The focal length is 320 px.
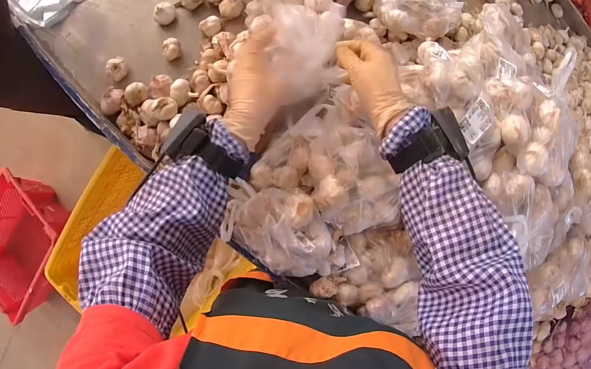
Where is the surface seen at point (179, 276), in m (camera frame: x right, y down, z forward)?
(-0.136, 0.113, 0.352)

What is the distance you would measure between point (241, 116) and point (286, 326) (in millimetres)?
246

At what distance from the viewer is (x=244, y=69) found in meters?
0.392

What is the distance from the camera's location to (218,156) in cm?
37.1

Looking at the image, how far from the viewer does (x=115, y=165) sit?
618 mm

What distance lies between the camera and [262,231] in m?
0.438

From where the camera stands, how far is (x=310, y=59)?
388 mm

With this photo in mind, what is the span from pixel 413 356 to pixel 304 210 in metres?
0.256

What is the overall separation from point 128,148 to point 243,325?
1.163 feet

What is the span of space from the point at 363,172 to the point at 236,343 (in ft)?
0.991

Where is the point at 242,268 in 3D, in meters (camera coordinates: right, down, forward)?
(-0.135, 0.218, 0.796)

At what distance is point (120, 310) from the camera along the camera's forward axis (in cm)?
25.0

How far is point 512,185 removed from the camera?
37.8 centimetres

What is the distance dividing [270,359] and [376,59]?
34.2cm

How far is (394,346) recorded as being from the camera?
0.249 meters

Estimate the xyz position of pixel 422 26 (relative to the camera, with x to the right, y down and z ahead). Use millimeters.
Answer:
(254, -304, 535)

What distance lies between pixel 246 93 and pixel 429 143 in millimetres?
230

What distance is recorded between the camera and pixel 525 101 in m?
0.367

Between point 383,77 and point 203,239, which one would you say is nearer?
point 383,77
